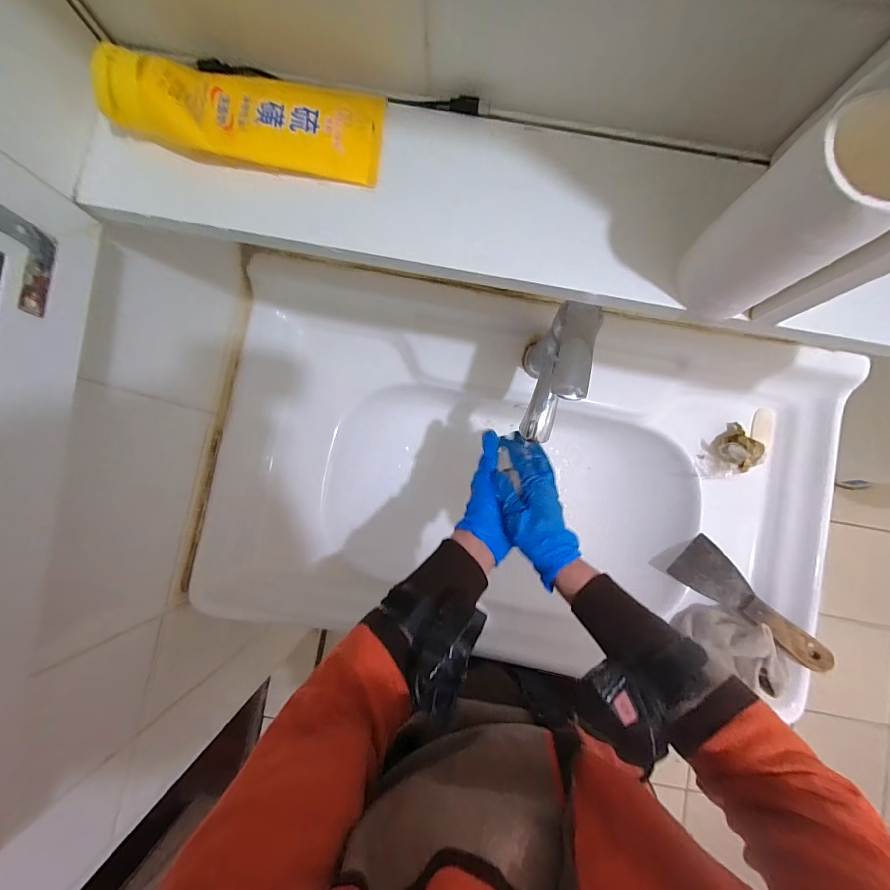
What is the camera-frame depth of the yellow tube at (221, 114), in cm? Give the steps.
Opposite edges: (92, 89), (380, 145)
Actual size across the view: about 17.7 cm
Size in the image = sqrt((380 - 92)^2 + (145 - 89)^2) = 293 px
Focal length: about 390 px
Distance from the camera = focal length * actual size / size in the image = 390 * 17.7 / 293 = 23.6 cm
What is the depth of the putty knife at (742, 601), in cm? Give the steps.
Opposite edges: (680, 550), (835, 661)
Actual size across the view: about 25.2 cm
Size in the image = sqrt((835 - 680)^2 + (661 - 550)^2) = 191 px
Distance from the camera = focal length * actual size / size in the image = 390 * 25.2 / 191 = 51.5 cm
